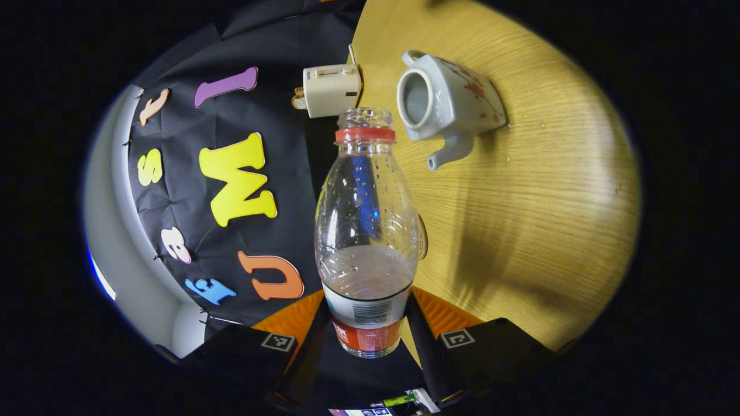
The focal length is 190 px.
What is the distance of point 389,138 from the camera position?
8.9 cm

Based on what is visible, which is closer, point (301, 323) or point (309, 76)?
point (301, 323)

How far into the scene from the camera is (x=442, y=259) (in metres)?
0.231

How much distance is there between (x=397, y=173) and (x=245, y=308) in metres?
1.046

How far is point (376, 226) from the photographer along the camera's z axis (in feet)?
0.278

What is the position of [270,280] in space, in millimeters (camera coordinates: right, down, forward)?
(-422, 345, 658)

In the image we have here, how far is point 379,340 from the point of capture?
4.08 inches

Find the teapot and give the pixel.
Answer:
(446, 103)

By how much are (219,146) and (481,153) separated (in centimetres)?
83.7

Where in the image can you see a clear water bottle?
[366, 232]

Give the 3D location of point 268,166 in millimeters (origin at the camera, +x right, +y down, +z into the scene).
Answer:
(-369, -176, 596)

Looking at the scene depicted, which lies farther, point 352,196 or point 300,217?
point 300,217

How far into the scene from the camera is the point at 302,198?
0.636 m

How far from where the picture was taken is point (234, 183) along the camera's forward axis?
0.569 metres

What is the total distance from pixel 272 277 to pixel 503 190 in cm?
82.2

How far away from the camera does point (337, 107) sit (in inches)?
16.07

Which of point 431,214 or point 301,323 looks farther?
point 431,214

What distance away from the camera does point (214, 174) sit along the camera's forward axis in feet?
1.768

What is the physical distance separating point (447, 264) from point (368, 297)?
0.170 metres
